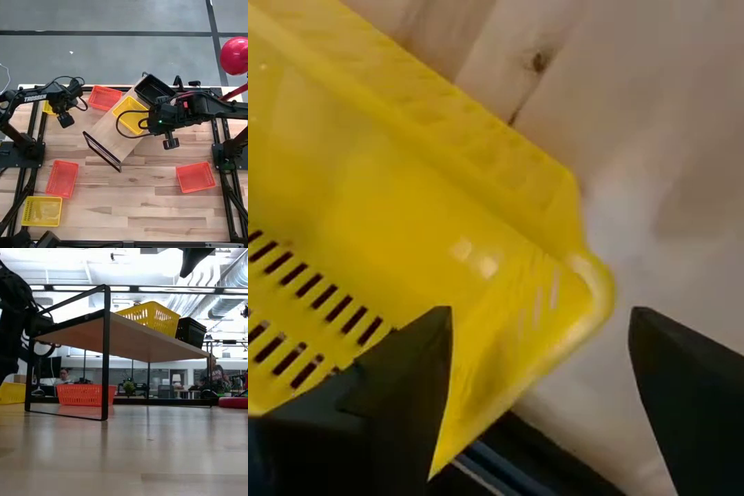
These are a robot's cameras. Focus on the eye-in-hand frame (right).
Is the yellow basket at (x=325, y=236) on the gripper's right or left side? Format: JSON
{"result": "left"}

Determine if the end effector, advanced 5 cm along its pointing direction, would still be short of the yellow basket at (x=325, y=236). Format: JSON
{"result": true}

